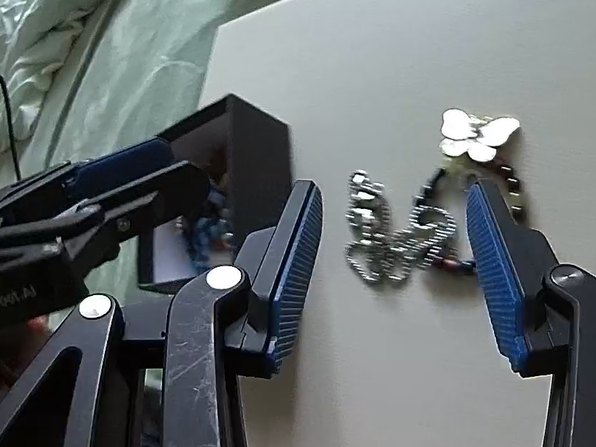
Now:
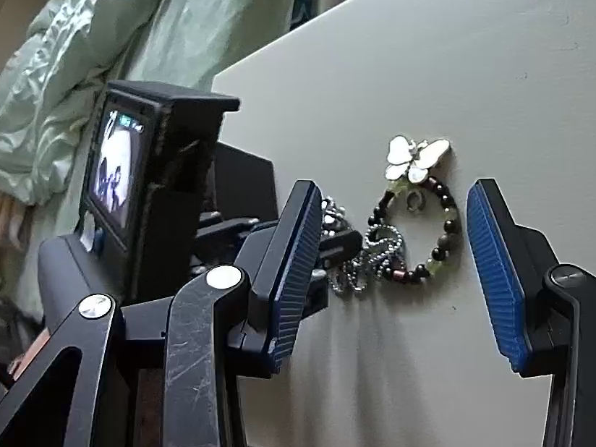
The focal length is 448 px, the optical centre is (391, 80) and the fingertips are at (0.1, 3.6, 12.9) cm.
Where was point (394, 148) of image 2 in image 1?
[449, 121]
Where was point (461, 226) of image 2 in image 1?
[526, 214]
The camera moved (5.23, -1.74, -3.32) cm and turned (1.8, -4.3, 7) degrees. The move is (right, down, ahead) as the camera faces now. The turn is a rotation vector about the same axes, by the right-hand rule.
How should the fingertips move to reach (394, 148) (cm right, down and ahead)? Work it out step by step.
Same point in image 1: (449, 121)
Lens distortion: small
With the camera's turn undone = (449, 121) rotated by (-1.8, 4.3, -7) degrees = (489, 126)
Shift in x = 489 - 394 = 95 px
Pixels from centre = 489 - 391 = 98 px
Depth = (focal length × move right - pixels from centre × move ahead) / shift = (448 × 5.23 - 98 × (-3.32)) / 95 = (2343.04 - (-325.36)) / 95 = 2668.4 / 95 = 28.1 cm
Right of the camera = (x - centre x) × depth / focal length = (394 - 391) × 28.1 / 448 = 0.2 cm
Down from the camera = (y - centre y) × depth / focal length = (148 - 80) × 28.1 / 448 = 4.3 cm
Offset = (right, down, depth) - fingertips = (0.2, 4.3, 28.1) - (0.1, 3.6, 12.9) = (0.1, 0.7, 15.2) cm
Between the fingers? no
